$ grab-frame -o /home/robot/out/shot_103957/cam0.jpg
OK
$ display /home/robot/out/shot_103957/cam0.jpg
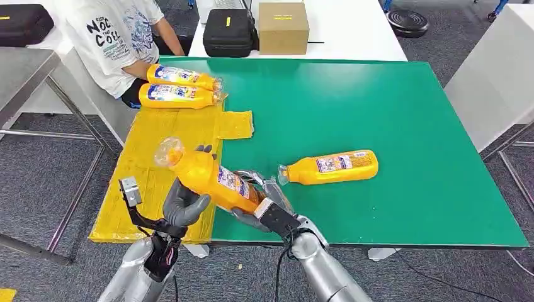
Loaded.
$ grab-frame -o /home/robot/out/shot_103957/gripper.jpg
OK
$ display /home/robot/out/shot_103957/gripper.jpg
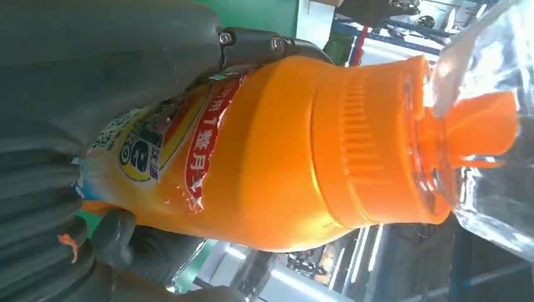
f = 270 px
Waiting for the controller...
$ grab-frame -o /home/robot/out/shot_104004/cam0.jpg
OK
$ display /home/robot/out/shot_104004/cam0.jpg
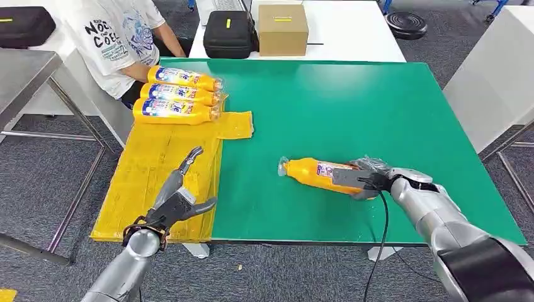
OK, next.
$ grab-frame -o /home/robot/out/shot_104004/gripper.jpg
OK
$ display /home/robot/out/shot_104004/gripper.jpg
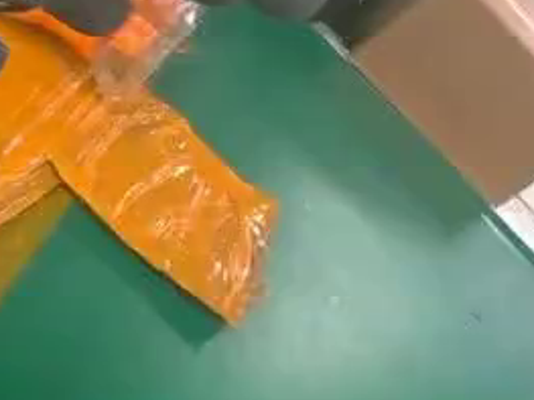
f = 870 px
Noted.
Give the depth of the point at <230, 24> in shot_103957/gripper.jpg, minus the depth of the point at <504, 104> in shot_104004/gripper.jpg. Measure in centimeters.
-32.5 cm
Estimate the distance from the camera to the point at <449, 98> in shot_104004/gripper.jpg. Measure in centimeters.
87.1 cm
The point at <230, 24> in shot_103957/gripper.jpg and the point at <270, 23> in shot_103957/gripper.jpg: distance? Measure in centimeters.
20.9 cm
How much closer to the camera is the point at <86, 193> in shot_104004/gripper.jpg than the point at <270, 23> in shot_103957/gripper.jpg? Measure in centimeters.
28.9 cm
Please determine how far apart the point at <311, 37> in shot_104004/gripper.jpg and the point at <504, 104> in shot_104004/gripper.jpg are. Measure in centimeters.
19.3 cm
